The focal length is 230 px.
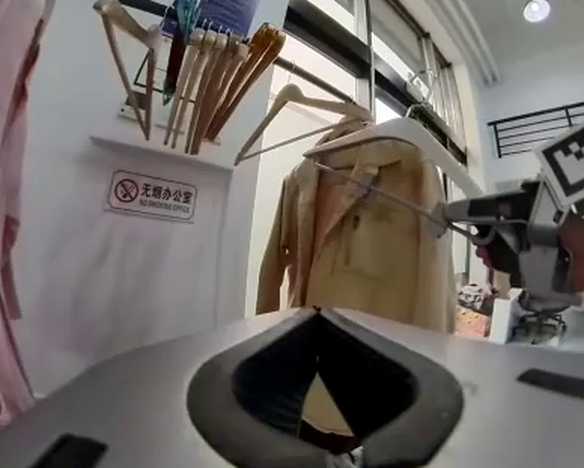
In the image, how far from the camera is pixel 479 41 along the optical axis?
93.60 inches

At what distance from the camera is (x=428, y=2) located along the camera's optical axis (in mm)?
1899

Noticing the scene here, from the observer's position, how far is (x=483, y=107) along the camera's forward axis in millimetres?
3033

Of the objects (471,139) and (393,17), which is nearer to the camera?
(393,17)

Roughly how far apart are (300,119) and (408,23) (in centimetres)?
331.1

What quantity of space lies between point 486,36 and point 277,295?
5746 mm

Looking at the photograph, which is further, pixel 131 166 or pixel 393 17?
pixel 393 17

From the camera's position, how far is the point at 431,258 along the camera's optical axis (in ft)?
1.192

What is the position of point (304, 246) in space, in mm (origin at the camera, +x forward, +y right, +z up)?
(534, 30, -29)

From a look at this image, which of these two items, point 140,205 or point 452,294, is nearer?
point 452,294

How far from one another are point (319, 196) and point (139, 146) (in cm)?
53.8

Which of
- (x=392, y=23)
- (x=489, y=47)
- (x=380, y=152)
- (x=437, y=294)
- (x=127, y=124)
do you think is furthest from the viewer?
(x=489, y=47)

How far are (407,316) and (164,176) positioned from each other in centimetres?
71.2

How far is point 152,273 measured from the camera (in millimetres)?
620

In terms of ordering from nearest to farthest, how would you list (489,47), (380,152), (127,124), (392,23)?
(380,152) → (127,124) → (392,23) → (489,47)

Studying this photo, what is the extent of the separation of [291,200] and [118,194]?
503 millimetres

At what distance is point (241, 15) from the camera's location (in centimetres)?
64.9

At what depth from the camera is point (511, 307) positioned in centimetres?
179.6

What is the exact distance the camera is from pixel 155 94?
55.7 cm

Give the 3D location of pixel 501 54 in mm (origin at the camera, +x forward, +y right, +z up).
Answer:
(2561, 4231, 3479)

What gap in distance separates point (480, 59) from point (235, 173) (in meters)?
5.205

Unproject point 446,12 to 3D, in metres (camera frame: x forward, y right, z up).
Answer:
(2.102, 2.460, 3.506)

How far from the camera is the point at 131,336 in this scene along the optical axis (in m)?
0.585
